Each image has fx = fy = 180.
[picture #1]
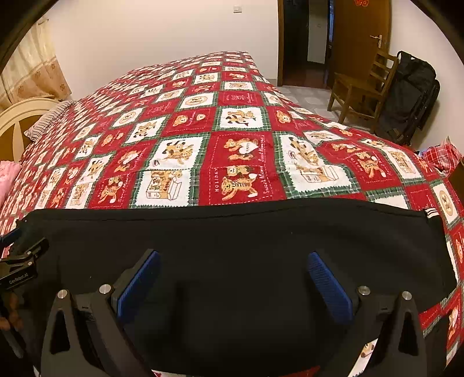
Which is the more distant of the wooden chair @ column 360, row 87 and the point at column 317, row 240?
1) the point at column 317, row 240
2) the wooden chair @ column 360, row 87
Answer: 2) the wooden chair @ column 360, row 87
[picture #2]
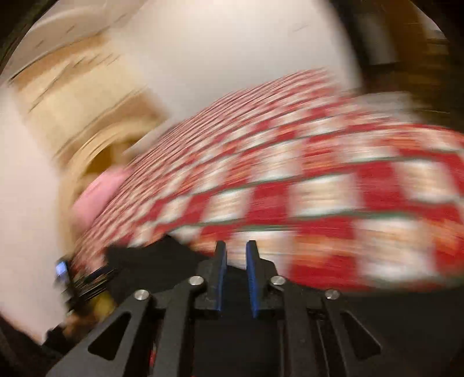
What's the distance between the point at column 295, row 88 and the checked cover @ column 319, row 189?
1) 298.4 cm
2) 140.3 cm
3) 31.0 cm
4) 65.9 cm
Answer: 4) 65.9 cm
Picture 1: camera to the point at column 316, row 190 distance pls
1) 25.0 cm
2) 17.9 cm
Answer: 2) 17.9 cm
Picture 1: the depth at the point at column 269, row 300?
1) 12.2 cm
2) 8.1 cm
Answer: 1) 12.2 cm
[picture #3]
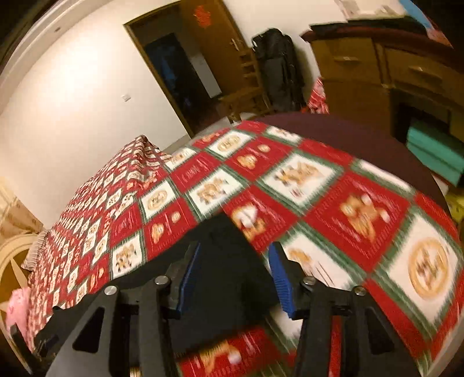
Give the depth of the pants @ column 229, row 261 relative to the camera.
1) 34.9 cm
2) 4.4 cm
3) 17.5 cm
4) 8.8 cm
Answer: 3) 17.5 cm
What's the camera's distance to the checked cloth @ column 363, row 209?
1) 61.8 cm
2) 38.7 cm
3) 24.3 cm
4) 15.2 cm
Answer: 4) 15.2 cm
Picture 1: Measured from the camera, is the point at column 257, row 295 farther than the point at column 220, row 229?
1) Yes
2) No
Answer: 2) No
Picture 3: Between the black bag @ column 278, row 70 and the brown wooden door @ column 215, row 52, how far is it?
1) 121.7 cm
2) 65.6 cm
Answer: 1) 121.7 cm
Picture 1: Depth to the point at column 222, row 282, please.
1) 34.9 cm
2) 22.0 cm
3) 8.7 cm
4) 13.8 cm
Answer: 4) 13.8 cm
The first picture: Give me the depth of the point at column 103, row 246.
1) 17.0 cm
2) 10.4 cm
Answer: 1) 17.0 cm
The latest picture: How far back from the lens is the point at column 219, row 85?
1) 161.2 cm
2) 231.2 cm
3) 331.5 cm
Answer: 2) 231.2 cm
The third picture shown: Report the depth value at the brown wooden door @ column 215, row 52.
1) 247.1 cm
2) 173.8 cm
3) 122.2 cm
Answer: 2) 173.8 cm
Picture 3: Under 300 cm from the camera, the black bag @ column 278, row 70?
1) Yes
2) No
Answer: 1) Yes
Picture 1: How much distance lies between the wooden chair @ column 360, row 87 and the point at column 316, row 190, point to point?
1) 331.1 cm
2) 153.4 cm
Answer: 2) 153.4 cm
